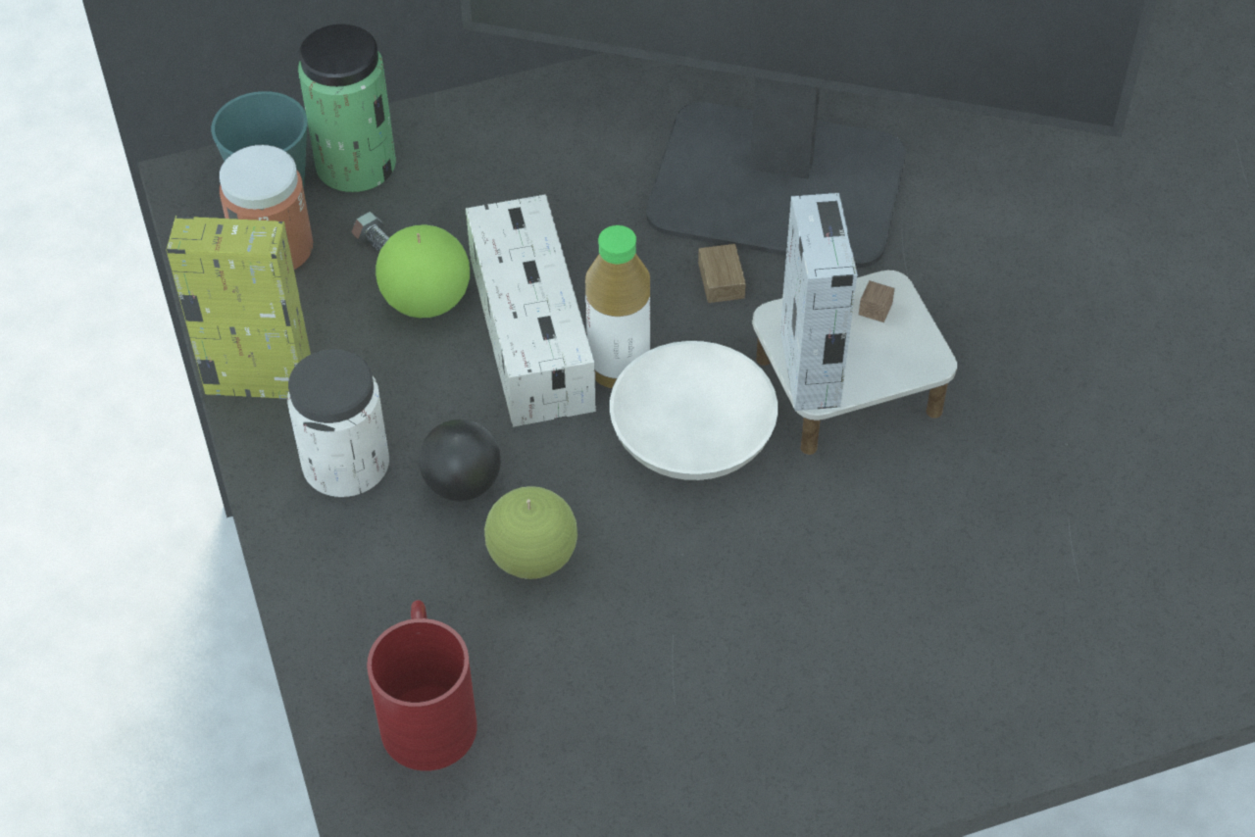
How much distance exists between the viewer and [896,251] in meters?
1.861

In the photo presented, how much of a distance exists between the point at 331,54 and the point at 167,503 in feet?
3.489

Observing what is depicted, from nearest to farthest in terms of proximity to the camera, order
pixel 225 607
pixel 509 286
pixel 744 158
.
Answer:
pixel 509 286
pixel 744 158
pixel 225 607

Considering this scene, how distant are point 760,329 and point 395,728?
46.8cm

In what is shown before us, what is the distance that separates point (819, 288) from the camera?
1555 mm

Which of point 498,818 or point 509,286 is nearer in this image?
point 498,818

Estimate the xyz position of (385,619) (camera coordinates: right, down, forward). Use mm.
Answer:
(-191, 159, 1627)

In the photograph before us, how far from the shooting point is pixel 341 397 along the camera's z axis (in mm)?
1617

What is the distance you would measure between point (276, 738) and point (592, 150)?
3.079ft

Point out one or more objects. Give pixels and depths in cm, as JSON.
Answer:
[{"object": "mug", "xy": [420, 675], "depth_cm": 157.1}]

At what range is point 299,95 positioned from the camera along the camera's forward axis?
2.183 m

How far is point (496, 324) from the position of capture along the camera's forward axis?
1.722m

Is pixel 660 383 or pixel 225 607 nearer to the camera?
pixel 660 383

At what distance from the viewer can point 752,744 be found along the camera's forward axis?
5.112 ft

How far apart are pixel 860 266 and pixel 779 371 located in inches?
7.62

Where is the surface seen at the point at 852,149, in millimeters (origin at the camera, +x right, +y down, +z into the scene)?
(210, -251, 1925)

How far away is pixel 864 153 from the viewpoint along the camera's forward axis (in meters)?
1.922

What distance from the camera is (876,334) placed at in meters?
1.723
